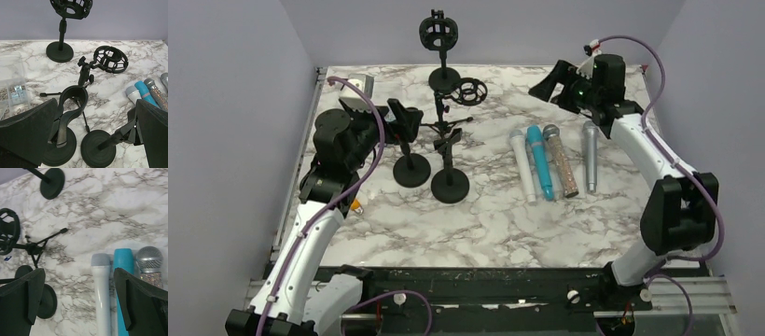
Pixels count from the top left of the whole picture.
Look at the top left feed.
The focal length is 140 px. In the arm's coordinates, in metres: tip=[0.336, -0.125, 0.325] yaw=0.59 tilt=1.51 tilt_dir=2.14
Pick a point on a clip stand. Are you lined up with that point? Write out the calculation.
Clip stand: pixel (71, 102)
Where the gripper would land, going straight down: (67, 153)
Error right in the image ≈ -0.009 m (measured parallel to the ground, though from here the point appears right of the landing spot)
Error up in the image ≈ 0.161 m
Image right, in the arm's axes = (cos(yaw), sin(yaw)) = (cos(0.59), sin(0.59)) = (0.831, 0.556)
Image up, in the arm's axes = (-sin(yaw), cos(yaw)) = (-0.556, 0.831)
Move = error right × image right + error up × image up = -0.009 × (0.831, 0.556) + 0.161 × (-0.556, 0.831) = (-0.097, 0.129) m
Target = tip + move = (0.336, -0.125) + (-0.097, 0.129) = (0.239, 0.004) m
Distance to move = √((-0.097)² + 0.129²) = 0.161 m
Lined up (within 0.02 m)? 0.161 ≥ 0.02, so no
